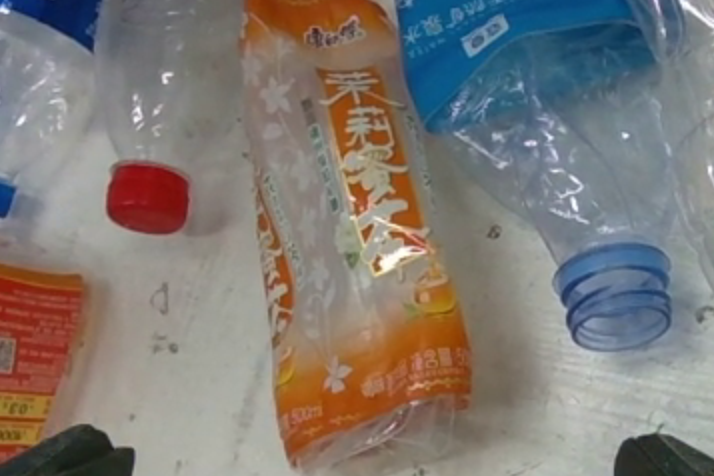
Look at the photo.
[request] Please report the distance between the lens and the red cap. Roughly is fine.
[reply] roughly 13 in
[request] Would a 2 in slot accommodate the red cap widthwise? True or false?
[reply] true
